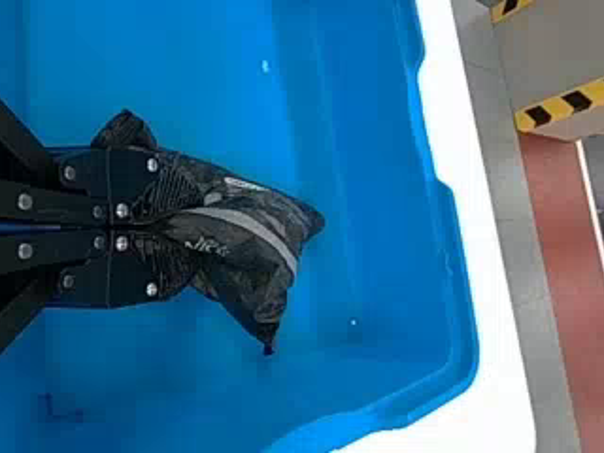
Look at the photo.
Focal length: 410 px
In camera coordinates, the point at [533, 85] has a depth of 199.4 centimetres.
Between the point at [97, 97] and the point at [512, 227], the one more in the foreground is the point at [97, 97].
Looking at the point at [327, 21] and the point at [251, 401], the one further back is the point at [327, 21].
